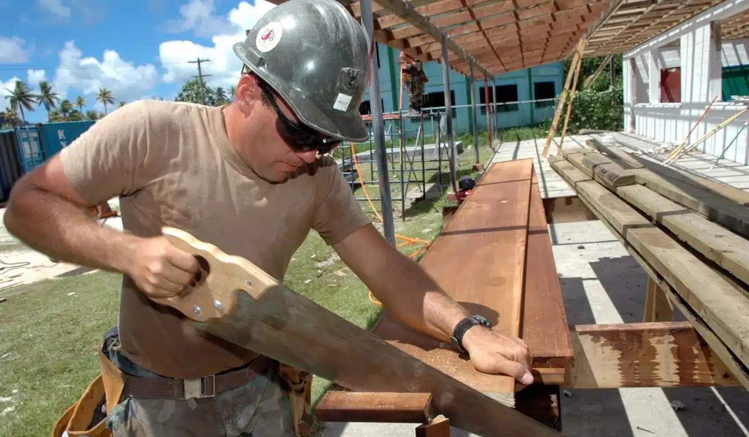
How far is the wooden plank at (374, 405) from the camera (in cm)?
128.0
